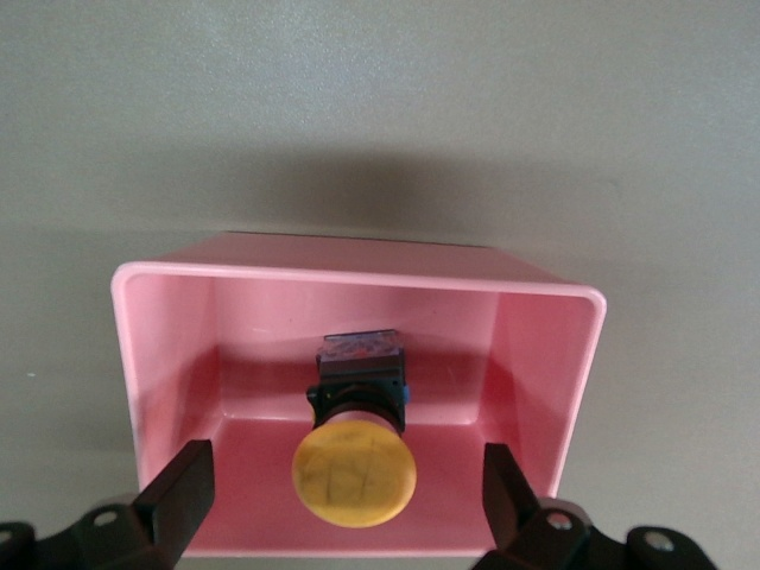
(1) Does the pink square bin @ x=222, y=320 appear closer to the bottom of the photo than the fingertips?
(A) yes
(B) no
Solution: B
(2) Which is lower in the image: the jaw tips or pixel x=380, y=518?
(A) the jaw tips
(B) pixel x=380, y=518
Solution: B
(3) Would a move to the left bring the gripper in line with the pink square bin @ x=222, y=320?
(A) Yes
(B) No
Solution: A
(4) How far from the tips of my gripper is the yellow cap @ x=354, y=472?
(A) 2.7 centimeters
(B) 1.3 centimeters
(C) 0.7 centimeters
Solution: A
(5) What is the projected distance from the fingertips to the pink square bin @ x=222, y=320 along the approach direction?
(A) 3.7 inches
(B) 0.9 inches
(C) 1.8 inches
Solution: C
